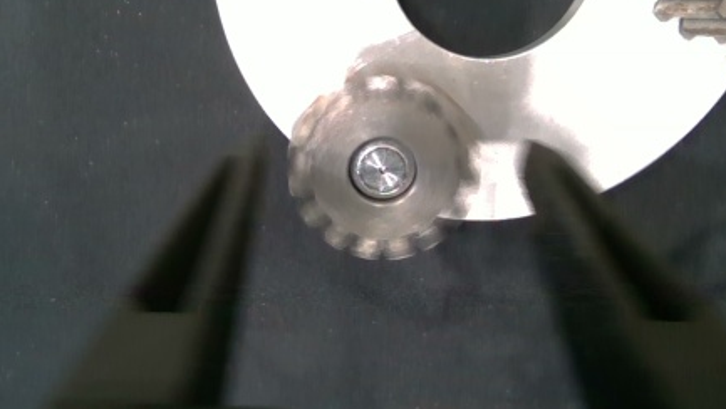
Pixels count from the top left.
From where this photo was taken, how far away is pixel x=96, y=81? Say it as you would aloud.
Fifteen centimetres.
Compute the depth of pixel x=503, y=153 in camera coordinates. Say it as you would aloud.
Fifteen centimetres.
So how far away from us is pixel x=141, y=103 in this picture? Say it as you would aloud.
Fifteen centimetres.
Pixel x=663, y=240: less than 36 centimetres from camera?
Yes.
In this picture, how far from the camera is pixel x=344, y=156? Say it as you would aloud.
Eleven centimetres.
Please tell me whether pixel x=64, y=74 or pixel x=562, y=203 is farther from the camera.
Pixel x=64, y=74.
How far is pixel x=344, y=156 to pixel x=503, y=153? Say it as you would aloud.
Six centimetres.
